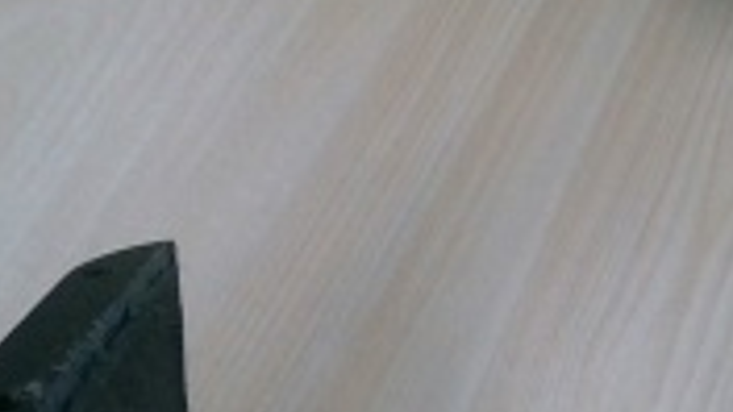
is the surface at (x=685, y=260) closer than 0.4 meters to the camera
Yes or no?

yes

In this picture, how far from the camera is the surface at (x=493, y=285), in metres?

0.215

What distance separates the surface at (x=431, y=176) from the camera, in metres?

0.225

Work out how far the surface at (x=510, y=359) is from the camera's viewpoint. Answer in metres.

0.207

